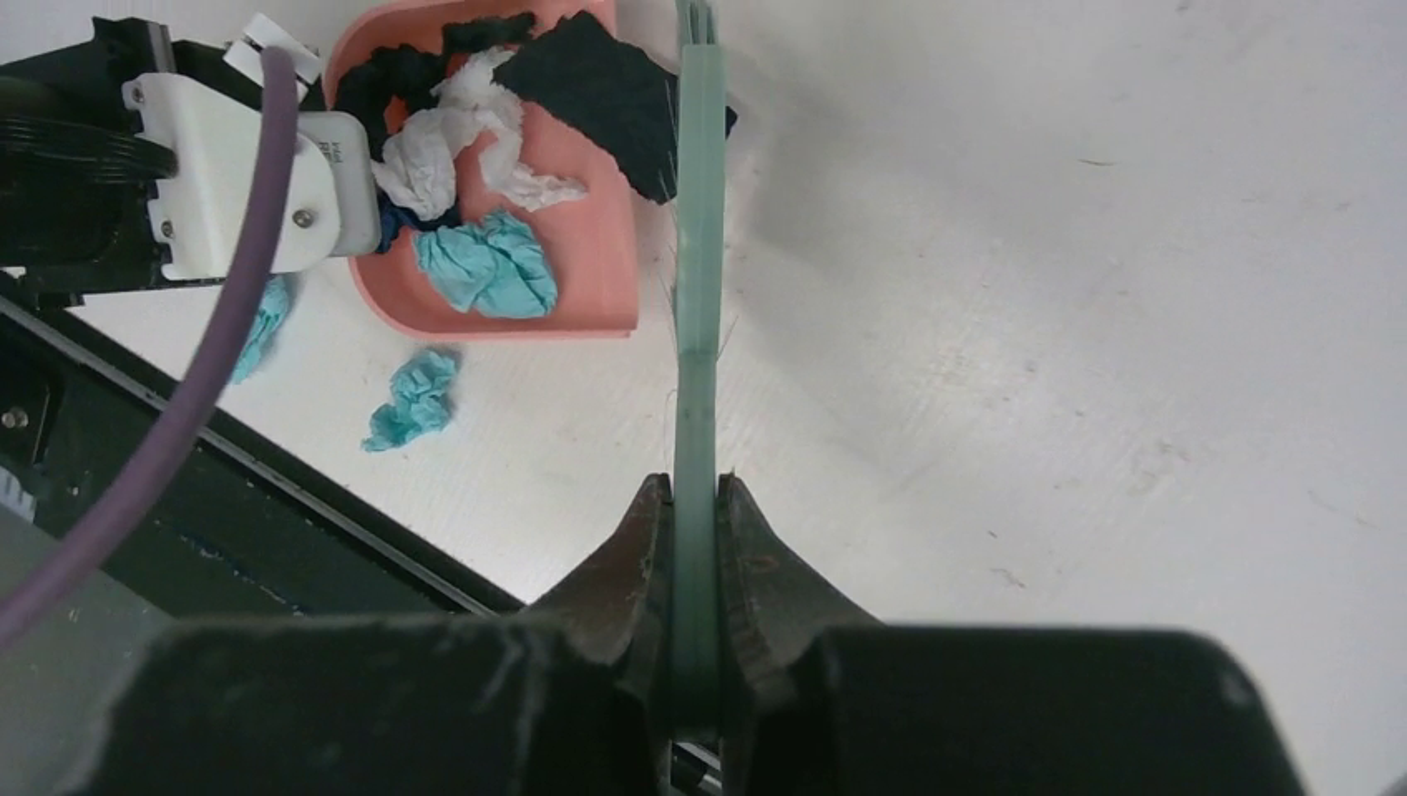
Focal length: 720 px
Prompt: How broad is the light blue scrap @ 481,261? Report lengths in cm.
Response: approximately 5.5 centimetres

